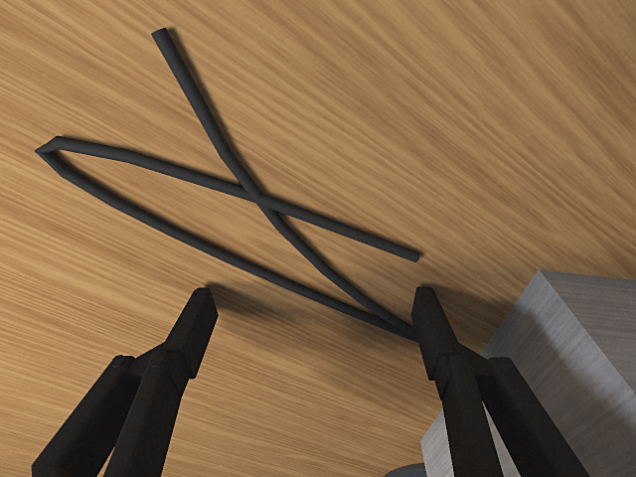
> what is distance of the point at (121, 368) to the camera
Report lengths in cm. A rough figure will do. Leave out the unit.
12
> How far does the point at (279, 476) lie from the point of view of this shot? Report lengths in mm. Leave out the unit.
308
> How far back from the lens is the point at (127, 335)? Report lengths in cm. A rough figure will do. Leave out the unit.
19
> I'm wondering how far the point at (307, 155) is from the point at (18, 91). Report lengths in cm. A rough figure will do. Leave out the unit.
10
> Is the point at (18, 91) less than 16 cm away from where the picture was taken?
Yes
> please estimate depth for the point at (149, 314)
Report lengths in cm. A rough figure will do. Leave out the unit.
17
